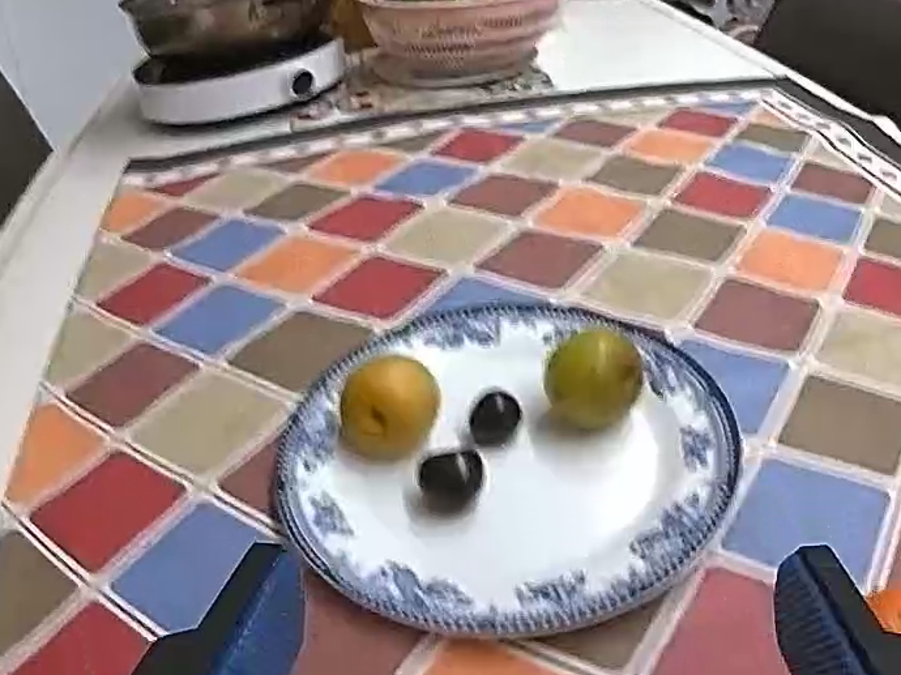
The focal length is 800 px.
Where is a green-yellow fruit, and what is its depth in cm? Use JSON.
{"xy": [392, 396], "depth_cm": 36.3}
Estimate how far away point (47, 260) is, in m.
0.58
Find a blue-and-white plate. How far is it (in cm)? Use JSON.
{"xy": [573, 532], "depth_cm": 34.3}
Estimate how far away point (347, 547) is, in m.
0.33
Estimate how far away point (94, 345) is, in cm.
47.4
